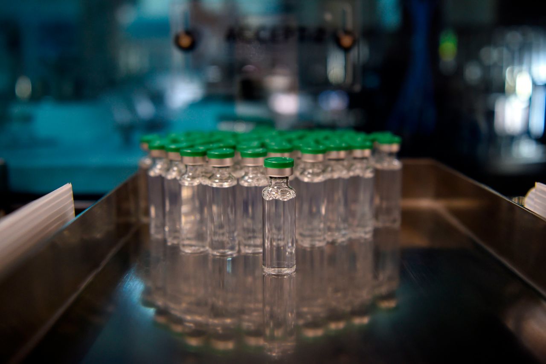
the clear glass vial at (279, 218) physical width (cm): 1.6
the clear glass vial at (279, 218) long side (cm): 6.2
